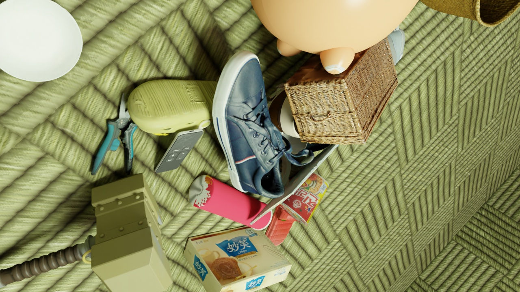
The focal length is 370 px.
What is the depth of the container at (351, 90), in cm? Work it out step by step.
Opposite edges: (284, 85), (397, 84)
Real span across the view: about 18.7 cm
Apparent span = sqrt((397 - 284)^2 + (85 - 84)^2) = 113 px
Depth = focal length * real span / apparent span = 370 * 18.7 / 113 = 61.2 cm
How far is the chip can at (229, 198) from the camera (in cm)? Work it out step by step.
Opposite edges: (190, 185), (268, 224)
Real span across the view: about 19.3 cm
Apparent span = sqrt((268 - 190)^2 + (224 - 185)^2) = 87 px
Depth = focal length * real span / apparent span = 370 * 19.3 / 87 = 82.1 cm
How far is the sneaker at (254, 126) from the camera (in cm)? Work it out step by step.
Opposite edges: (219, 78), (284, 191)
Real span across the view: about 21.8 cm
Apparent span = sqrt((284 - 219)^2 + (191 - 78)^2) = 130 px
Depth = focal length * real span / apparent span = 370 * 21.8 / 130 = 62.0 cm
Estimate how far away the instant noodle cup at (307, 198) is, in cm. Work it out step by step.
Opposite edges: (324, 179), (292, 216)
Real span across the view: about 12.0 cm
Apparent span = sqrt((324 - 292)^2 + (216 - 179)^2) = 49 px
Depth = focal length * real span / apparent span = 370 * 12.0 / 49 = 90.6 cm
